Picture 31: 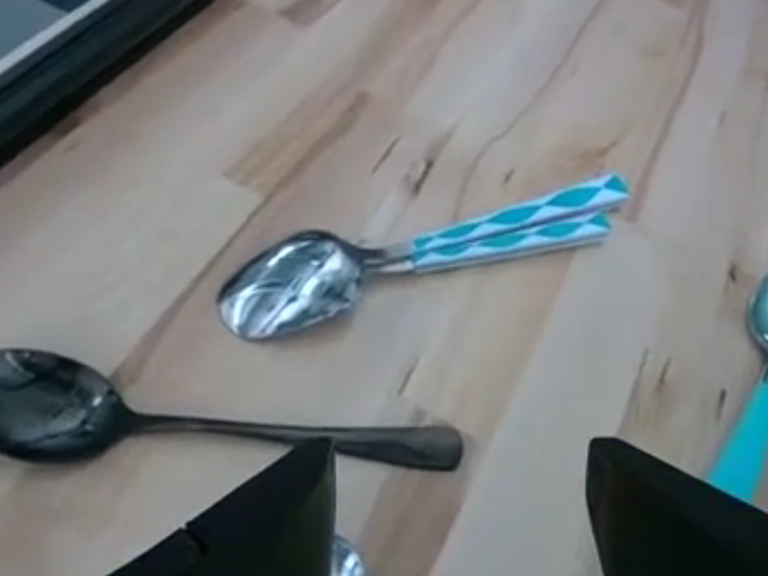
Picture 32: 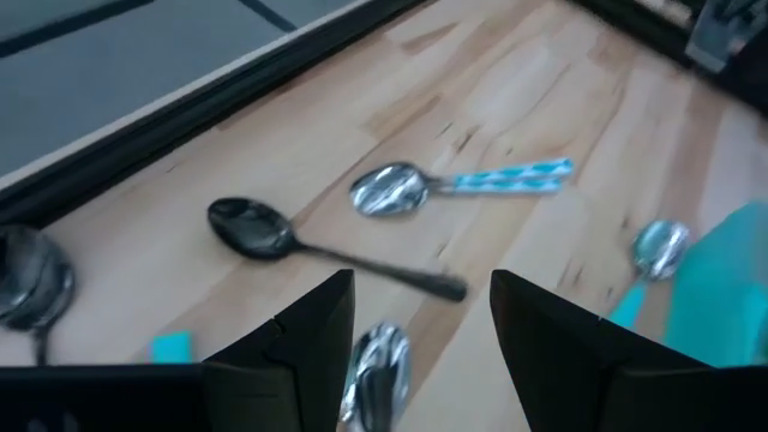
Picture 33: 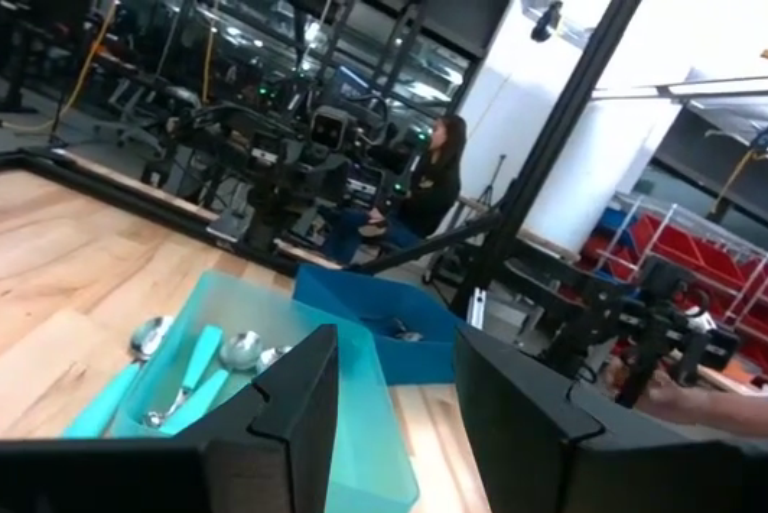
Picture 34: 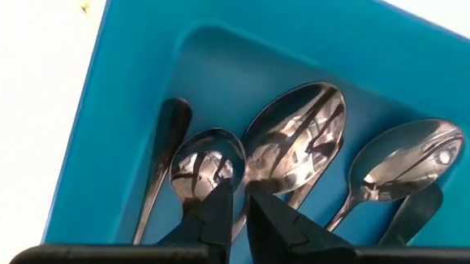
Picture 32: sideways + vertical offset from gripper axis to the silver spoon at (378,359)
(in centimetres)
1.6 centimetres left, then 8.8 centimetres down
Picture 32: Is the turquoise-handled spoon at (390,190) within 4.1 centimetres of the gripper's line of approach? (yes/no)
Yes
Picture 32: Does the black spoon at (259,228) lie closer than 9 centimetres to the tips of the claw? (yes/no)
No
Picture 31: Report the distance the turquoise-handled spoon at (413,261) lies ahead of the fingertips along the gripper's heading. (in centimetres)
20.1 centimetres
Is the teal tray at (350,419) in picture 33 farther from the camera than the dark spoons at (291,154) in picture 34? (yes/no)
Yes
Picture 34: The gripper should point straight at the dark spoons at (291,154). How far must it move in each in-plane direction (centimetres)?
2.4 centimetres right, then 1.2 centimetres up
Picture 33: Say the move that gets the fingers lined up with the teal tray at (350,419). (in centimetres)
1.5 centimetres left, then 23.4 centimetres down
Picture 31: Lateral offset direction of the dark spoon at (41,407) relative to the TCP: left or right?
Left
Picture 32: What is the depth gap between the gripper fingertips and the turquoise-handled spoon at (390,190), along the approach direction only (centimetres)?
17.6 centimetres
